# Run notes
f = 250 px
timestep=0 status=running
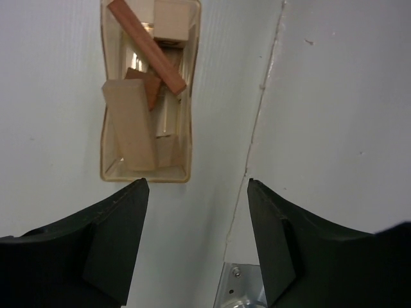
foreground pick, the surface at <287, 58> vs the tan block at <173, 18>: The tan block at <173, 18>
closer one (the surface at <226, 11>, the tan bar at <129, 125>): The tan bar at <129, 125>
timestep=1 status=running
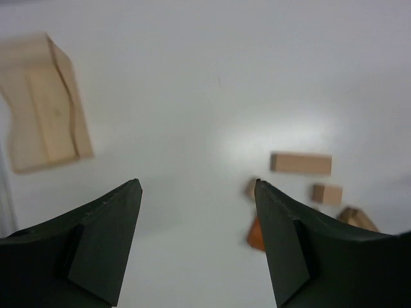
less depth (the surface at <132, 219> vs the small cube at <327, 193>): The surface at <132, 219>
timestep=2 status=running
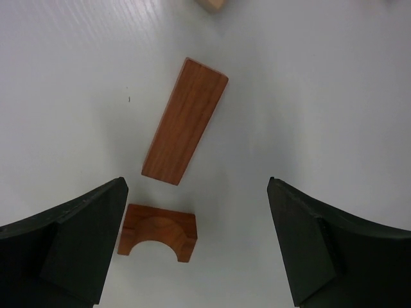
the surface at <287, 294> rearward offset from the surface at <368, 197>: 2 inches
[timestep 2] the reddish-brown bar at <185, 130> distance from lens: 7 inches
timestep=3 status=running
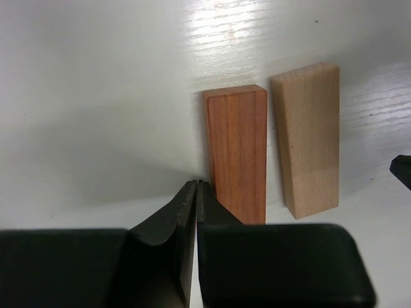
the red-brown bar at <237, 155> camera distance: 5 inches
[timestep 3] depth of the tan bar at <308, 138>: 5 inches
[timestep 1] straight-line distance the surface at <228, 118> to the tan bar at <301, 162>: 5 inches
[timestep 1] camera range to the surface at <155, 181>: 15 inches
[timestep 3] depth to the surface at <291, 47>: 5 inches
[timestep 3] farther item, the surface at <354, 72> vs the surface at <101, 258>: The surface at <354, 72>
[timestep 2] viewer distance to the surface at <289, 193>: 5 inches
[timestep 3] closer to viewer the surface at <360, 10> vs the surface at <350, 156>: The surface at <360, 10>
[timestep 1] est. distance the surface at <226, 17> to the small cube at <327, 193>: 12 inches
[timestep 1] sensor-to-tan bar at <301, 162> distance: 15 inches
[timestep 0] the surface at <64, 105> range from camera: 10 inches
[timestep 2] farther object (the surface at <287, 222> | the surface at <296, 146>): The surface at <296, 146>
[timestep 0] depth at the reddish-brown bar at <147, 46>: 8 inches
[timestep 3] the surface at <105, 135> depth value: 5 inches
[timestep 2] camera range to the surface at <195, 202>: 9 inches
